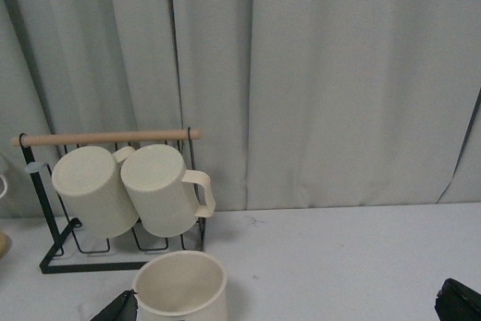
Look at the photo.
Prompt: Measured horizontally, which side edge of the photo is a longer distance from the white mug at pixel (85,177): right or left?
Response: right

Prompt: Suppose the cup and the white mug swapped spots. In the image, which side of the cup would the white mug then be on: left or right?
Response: right

